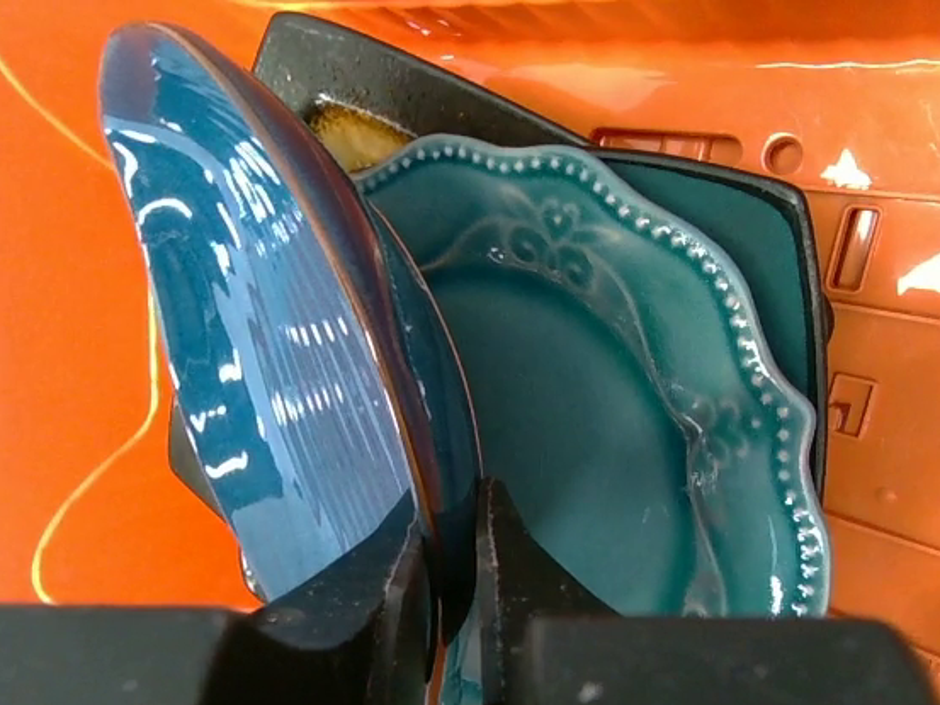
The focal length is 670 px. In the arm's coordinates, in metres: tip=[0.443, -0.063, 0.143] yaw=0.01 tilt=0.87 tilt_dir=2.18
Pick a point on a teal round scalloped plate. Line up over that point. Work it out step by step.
Teal round scalloped plate: pixel (624, 391)
Where the gripper would land: (529, 462)
Gap right in the picture ≈ 0.023 m
Gap up in the picture ≈ 0.021 m
Picture right, in the arm's axes = (cos(yaw), sin(yaw)) = (cos(0.01), sin(0.01)) = (1.000, 0.010)
Picture up, in the arm's axes = (-sin(yaw), cos(yaw)) = (-0.010, 1.000)
Move = gap right · picture right + gap up · picture up = 0.023 · (1.000, 0.010) + 0.021 · (-0.010, 1.000) = (0.023, 0.021) m
Goal = tip + move = (0.443, -0.063) + (0.023, 0.021) = (0.466, -0.042) m
Length of the move = √(0.023² + 0.021²) = 0.031 m
Lined up already (within 0.02 m)? 0.031 ≥ 0.02, so no
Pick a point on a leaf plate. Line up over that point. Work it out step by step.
Leaf plate: pixel (252, 340)
Where the gripper would land: (529, 462)
Gap right in the picture ≈ -0.078 m
Gap up in the picture ≈ 0.029 m
Picture right, in the arm's axes = (cos(yaw), sin(yaw)) = (cos(0.01), sin(0.01)) = (1.000, 0.010)
Picture up, in the arm's axes = (-sin(yaw), cos(yaw)) = (-0.010, 1.000)
Move = gap right · picture right + gap up · picture up = -0.078 · (1.000, 0.010) + 0.029 · (-0.010, 1.000) = (-0.078, 0.028) m
Goal = tip + move = (0.443, -0.063) + (-0.078, 0.028) = (0.365, -0.035) m
Length of the move = √((-0.078)² + 0.028²) = 0.083 m
Lined up already (within 0.02 m)? 0.083 ≥ 0.02, so no
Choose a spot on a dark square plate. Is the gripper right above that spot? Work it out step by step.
Dark square plate: pixel (789, 255)
Where the gripper would land: (529, 462)
Gap right in the picture ≈ 0.057 m
Gap up in the picture ≈ 0.052 m
Picture right, in the arm's axes = (cos(yaw), sin(yaw)) = (cos(0.01), sin(0.01)) = (1.000, 0.010)
Picture up, in the arm's axes = (-sin(yaw), cos(yaw)) = (-0.010, 1.000)
Move = gap right · picture right + gap up · picture up = 0.057 · (1.000, 0.010) + 0.052 · (-0.010, 1.000) = (0.056, 0.053) m
Goal = tip + move = (0.443, -0.063) + (0.056, 0.053) = (0.499, -0.010) m
Length of the move = √(0.056² + 0.053²) = 0.077 m
Lined up (within 0.02 m)? 0.077 ≥ 0.02, so no
